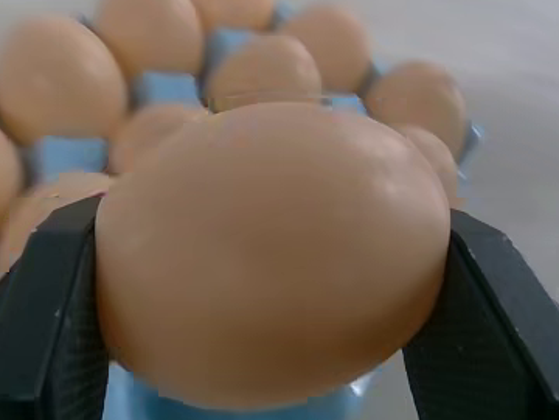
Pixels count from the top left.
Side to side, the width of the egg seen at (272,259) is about 4.4 cm.
